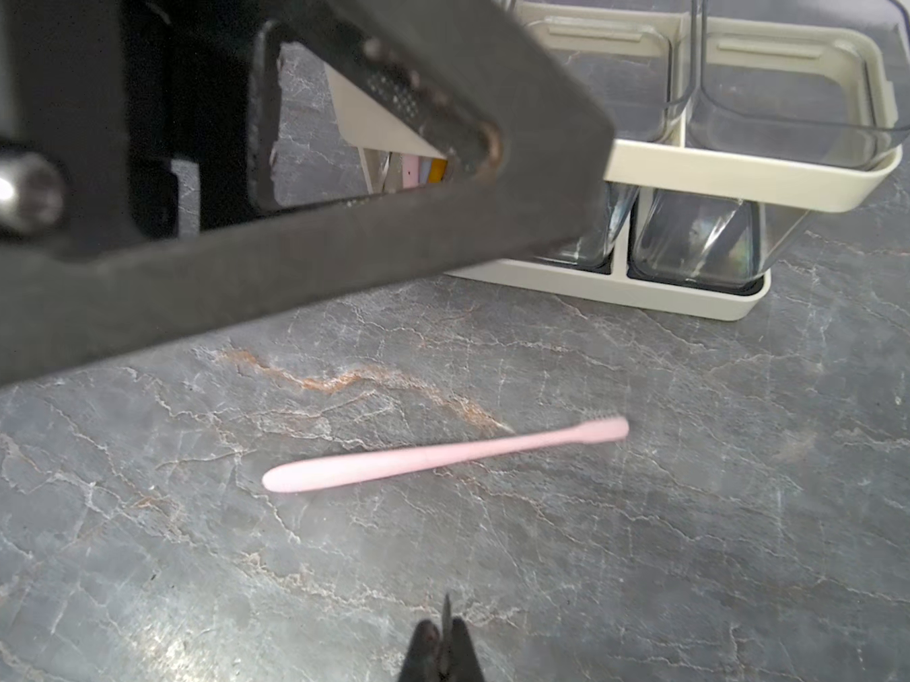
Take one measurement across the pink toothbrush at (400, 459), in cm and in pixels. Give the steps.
Real size ~ 19.6 cm
Opposite edges: (262, 482), (627, 423)
Size in the image = sqrt((627 - 262)**2 + (482 - 423)**2) = 370 px
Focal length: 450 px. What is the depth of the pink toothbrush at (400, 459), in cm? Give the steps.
Distance = focal length * real size / size in the image = 450 * 19.6 / 370 = 23.8 cm
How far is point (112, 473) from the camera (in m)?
0.248
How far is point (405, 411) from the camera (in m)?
0.250
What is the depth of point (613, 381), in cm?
25.0
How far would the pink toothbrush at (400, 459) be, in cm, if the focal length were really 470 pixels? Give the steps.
Distance = focal length * real size / size in the image = 470 * 19.6 / 370 = 24.9 cm
